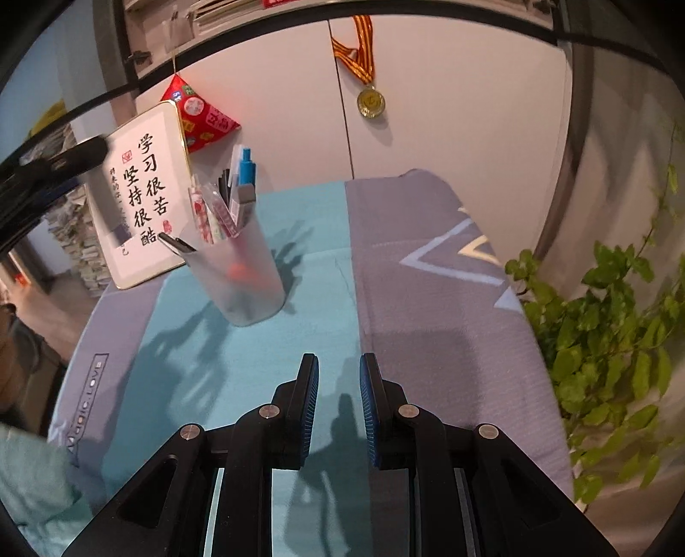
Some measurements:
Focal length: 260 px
So is the point at column 163, row 152 further from the camera than 20 cm, would you say? Yes or no? Answer: Yes
So is the frosted pen cup at column 240, row 274 further from the camera than 40 cm, would you say? Yes or no? Answer: No
So is the point at column 406, row 297 further from the camera than 18 cm, would you say? Yes or no? Answer: Yes
So is the point at column 528, row 325 further from the camera than 40 cm, would you say? Yes or no? Answer: No
So is the point at column 235, row 395 further from the camera than 40 cm, would you say? Yes or no? Answer: No
So is the point at column 228, row 293 further from the camera than 40 cm, would you say? Yes or no? Answer: No
From where this photo was taken, how far away is the point at column 297, row 177, in centimetres? A rough figure will do. Answer: 58 cm
How far off is the point at column 346, row 83 from whoever took this picture, in centimetres? A rough figure will do. Answer: 40 cm
